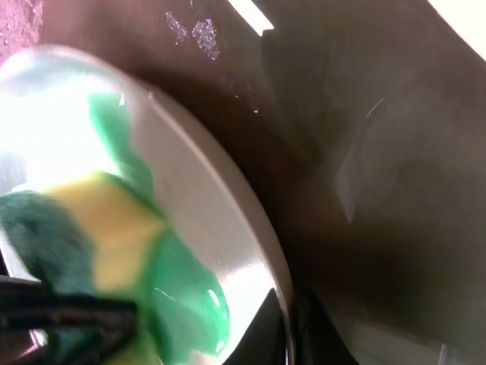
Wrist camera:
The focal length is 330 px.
gripper lateral delta to the sponge at (82, 238): 7.1 cm to the left
depth reading for the sponge at (82, 238): 11.0 cm
